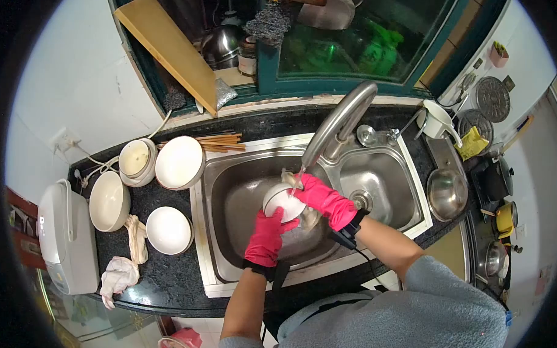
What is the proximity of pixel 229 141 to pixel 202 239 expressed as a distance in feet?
0.96

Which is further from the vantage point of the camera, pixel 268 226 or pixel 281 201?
pixel 281 201

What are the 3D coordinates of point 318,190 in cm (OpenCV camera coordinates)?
(9.0, 3.7, 41.5)

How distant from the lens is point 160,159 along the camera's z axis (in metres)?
0.45

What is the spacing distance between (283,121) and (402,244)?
47.0 centimetres

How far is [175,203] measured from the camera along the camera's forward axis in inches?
18.83

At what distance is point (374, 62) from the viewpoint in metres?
0.50

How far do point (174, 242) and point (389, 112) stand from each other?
0.82m

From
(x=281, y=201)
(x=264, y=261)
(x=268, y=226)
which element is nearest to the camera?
(x=264, y=261)

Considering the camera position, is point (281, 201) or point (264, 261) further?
point (281, 201)

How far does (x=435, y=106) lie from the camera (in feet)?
1.81

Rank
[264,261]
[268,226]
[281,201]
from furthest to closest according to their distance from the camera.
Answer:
[281,201] > [268,226] > [264,261]

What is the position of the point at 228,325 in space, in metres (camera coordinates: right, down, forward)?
(-0.097, 0.279, 0.250)

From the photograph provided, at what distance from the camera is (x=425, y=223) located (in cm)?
49.6

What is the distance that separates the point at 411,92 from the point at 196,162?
2.857 ft

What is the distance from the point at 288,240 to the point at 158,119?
588 mm

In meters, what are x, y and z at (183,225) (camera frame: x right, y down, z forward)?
(-0.216, 0.116, 0.372)

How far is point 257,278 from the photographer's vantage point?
1.079 ft

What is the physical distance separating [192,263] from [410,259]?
50.7cm

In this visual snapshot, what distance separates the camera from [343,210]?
36.3 centimetres

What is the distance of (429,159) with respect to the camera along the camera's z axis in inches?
23.12

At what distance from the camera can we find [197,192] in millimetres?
490
